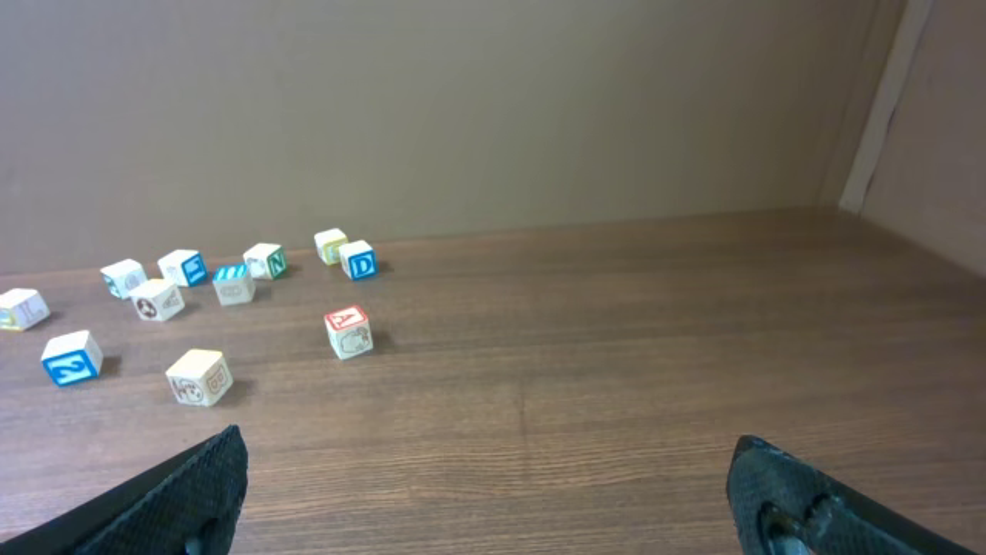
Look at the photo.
How far are the gripper fingertips from the animal-marked cube at (347,322)? Measure in cm. Round it. Number only.
35
